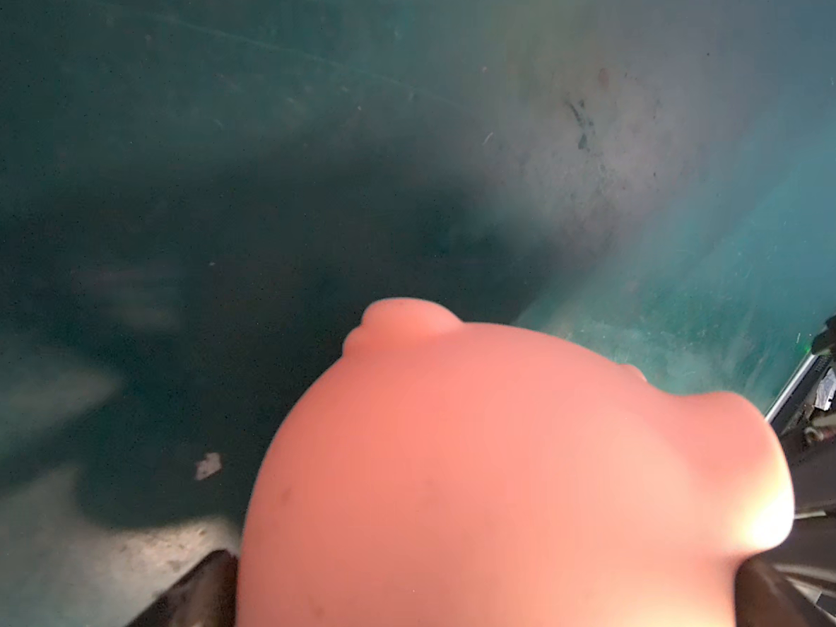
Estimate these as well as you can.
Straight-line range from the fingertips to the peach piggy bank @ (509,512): 3cm.
